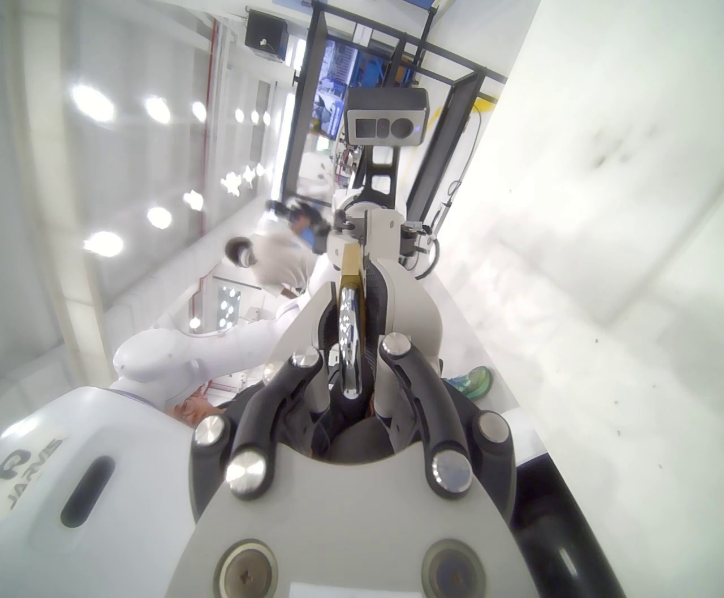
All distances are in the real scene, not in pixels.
Compute the norm of the vector from pixel x=472, y=82 to pixel x=154, y=174. Roughly is fine. Answer: About 4.95 m.
Roughly how far is pixel x=161, y=270 from pixel x=626, y=289 in the actual scene? Roughly is fine. Answer: Roughly 6.15 m in a straight line.
what is distance of pixel x=626, y=289 to the camera
Roughly is fine. Answer: Its depth is about 0.20 m.
Pixel x=472, y=82 and pixel x=74, y=103: which is further from the camera? Answer: I'd go with pixel x=74, y=103.
